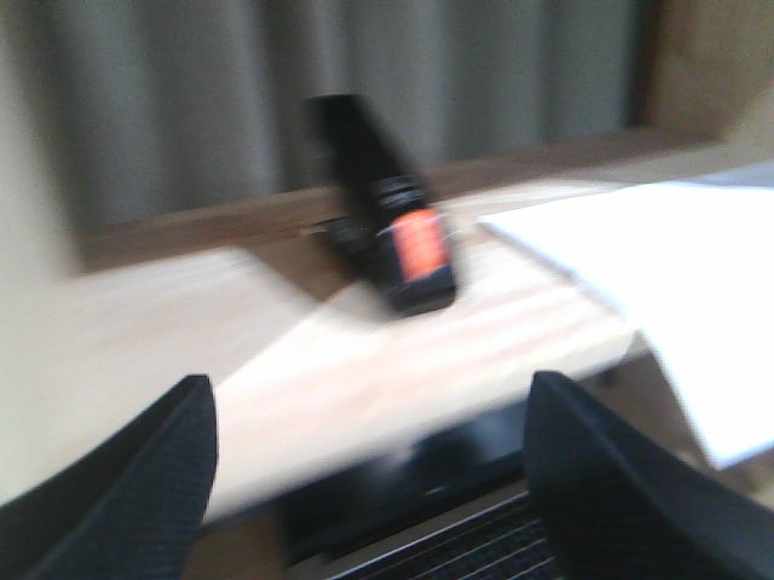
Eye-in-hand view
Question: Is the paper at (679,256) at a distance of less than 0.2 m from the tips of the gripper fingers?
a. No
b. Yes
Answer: a. No

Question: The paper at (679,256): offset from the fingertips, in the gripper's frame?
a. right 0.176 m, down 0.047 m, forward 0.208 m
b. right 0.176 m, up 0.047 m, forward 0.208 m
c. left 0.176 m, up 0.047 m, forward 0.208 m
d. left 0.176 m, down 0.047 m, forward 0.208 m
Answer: a. right 0.176 m, down 0.047 m, forward 0.208 m

